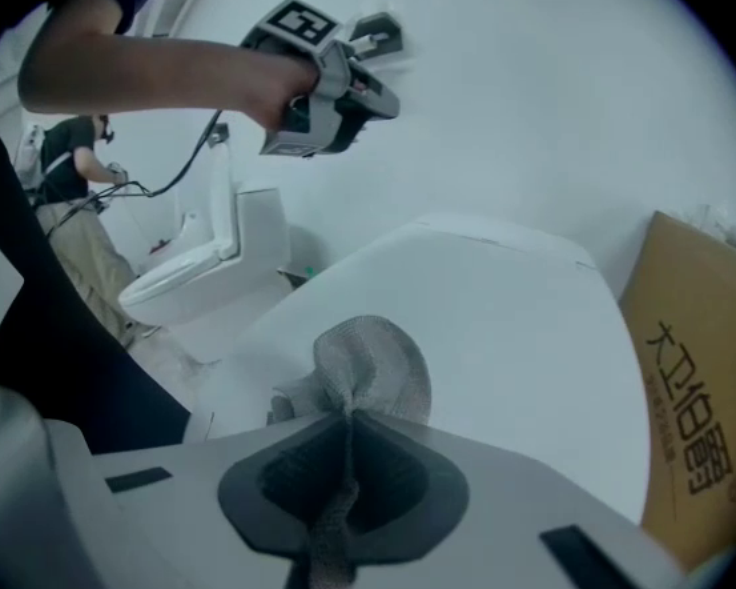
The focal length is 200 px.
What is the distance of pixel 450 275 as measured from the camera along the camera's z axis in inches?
10.55

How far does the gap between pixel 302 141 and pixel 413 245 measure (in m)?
0.24

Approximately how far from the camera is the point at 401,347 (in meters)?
0.13

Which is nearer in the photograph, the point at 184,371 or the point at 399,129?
the point at 399,129

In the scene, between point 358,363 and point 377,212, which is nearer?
point 358,363

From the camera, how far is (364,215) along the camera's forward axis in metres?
0.81

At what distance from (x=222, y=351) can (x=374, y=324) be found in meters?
0.97

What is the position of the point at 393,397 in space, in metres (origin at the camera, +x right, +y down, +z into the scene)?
(0.016, 0.063, 0.114)

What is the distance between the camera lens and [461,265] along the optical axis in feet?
0.94

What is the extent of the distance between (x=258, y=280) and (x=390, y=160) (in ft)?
2.27

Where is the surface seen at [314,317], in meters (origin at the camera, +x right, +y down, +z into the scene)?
(-0.057, 0.025, 0.209)

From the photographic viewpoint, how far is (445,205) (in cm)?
62.2

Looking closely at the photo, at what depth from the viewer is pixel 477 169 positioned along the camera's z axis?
517 millimetres

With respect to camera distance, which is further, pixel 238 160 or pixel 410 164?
pixel 238 160

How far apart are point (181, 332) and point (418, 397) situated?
994 millimetres

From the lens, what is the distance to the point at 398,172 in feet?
2.13

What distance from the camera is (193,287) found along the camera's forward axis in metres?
0.59

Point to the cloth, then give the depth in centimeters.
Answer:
(365, 369), 11.6 centimeters

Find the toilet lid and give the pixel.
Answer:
[505,329]
